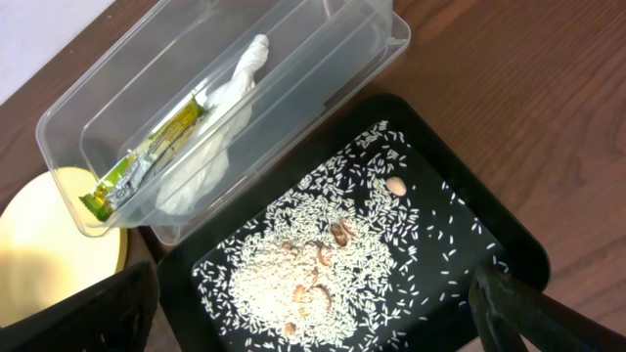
Prompt: how far left or right do the fingers have to go to be in line with the yellow plate @ (55, 260)
Response: Left: 29.1cm

Prompt: how much further forward from fingertips to the yellow plate @ (55, 260)
Response: About 21.0cm

